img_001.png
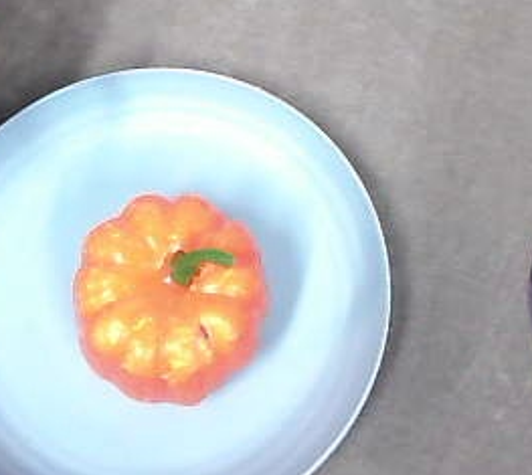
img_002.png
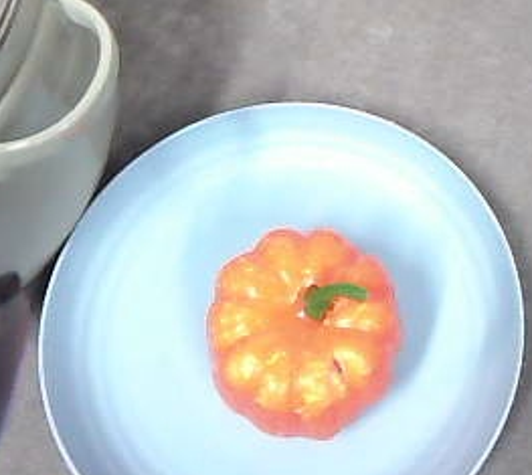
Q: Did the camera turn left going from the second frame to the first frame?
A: no
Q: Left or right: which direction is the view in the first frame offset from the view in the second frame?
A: right
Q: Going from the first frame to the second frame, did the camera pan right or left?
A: left
